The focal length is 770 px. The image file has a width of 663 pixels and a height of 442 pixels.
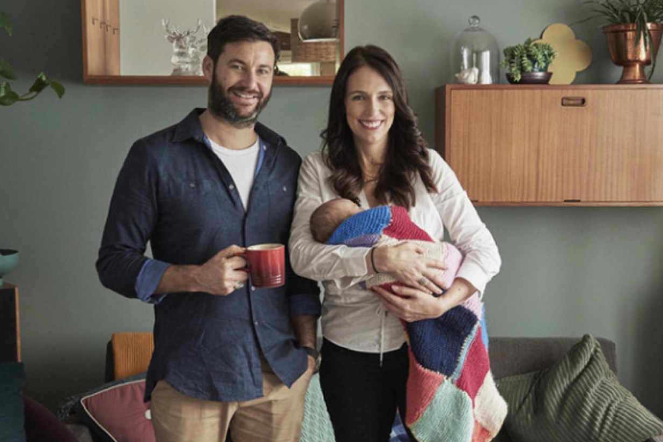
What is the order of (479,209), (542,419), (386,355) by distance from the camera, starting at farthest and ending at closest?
(479,209)
(542,419)
(386,355)

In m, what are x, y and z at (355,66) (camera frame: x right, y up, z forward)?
(0.06, 0.40, 1.97)

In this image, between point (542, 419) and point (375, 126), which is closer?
point (375, 126)

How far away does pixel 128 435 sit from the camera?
265 cm

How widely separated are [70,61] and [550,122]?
1963mm

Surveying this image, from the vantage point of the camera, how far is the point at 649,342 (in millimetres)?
3413

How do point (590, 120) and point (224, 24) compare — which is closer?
point (224, 24)

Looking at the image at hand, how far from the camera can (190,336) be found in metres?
1.84

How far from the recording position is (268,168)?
6.36 feet

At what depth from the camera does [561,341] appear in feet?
9.86

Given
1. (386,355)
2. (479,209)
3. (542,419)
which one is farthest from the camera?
(479,209)

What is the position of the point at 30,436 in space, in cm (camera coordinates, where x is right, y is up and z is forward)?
(-92, -66, 234)

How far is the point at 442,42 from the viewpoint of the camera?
10.6ft

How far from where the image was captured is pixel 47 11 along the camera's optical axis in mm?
3146

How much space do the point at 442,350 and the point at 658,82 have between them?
2039 millimetres

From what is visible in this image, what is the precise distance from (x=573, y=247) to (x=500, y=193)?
538 mm

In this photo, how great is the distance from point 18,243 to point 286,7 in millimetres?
1492

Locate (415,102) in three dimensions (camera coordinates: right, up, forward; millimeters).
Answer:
(355, 500, 3247)

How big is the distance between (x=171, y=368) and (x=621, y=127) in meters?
2.07

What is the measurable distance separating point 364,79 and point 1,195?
193 centimetres

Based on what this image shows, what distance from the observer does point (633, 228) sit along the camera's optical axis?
3.37m

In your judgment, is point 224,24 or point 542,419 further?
point 542,419

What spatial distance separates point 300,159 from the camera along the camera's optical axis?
6.83ft
